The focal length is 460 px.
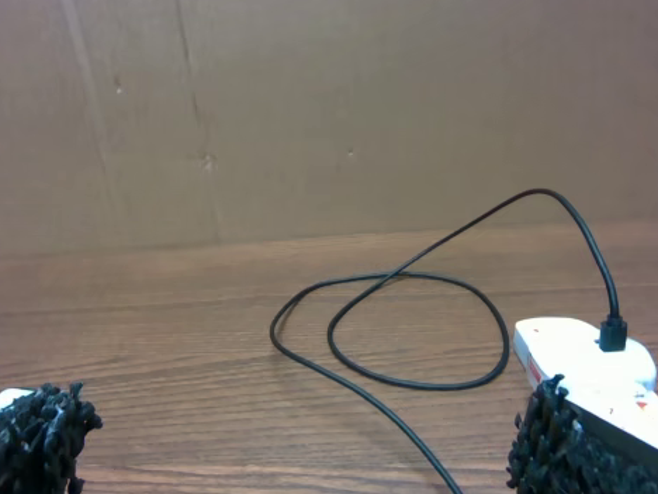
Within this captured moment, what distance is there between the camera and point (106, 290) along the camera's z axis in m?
0.543

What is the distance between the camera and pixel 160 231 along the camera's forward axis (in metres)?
0.635

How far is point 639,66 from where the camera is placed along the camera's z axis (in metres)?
0.528

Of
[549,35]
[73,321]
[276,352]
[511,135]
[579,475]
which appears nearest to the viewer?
[579,475]

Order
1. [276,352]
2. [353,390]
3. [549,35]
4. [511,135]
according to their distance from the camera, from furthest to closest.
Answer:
[511,135] → [549,35] → [276,352] → [353,390]

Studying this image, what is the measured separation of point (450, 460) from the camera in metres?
0.293

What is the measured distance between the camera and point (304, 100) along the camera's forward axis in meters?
0.554

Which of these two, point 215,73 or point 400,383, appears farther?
point 215,73

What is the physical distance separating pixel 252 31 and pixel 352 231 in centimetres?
27.7

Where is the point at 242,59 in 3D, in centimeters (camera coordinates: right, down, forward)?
(-10.4, -22.4, 53.8)

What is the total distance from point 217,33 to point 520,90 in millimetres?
363

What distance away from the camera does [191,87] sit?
0.553m

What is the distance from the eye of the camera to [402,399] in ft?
1.133

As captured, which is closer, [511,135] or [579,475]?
[579,475]

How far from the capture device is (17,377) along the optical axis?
0.408 meters

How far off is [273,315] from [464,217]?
29.6 centimetres

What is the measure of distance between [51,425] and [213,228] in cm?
56.4

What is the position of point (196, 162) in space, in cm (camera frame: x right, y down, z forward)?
(-17.6, -11.1, 59.1)

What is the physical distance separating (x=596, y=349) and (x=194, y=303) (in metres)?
0.374

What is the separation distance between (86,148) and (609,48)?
648 millimetres

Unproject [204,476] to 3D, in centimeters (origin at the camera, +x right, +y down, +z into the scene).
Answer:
(-8.3, 15.2, 29.8)

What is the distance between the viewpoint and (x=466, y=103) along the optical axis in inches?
21.64

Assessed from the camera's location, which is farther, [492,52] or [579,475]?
[492,52]
